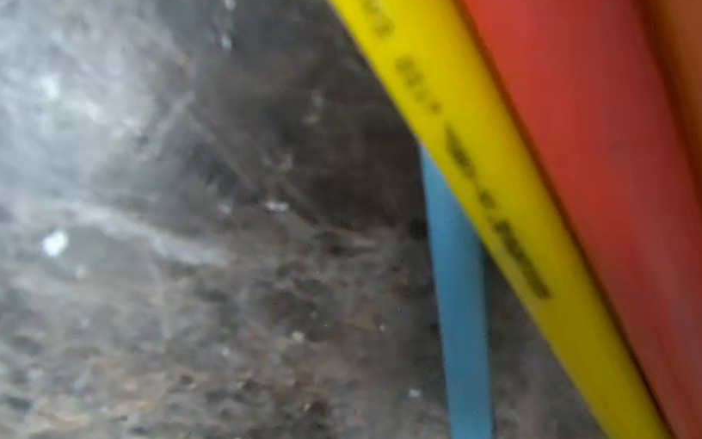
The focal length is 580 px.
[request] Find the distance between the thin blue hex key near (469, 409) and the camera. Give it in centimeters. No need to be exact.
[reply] 8 cm
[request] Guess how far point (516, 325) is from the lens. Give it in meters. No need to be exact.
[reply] 0.08 m
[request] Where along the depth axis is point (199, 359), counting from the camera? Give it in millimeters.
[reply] 80 mm
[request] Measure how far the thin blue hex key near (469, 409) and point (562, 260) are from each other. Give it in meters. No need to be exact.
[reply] 0.03 m
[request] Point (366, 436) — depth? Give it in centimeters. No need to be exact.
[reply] 9 cm
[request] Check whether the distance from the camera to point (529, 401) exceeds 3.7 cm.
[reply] Yep
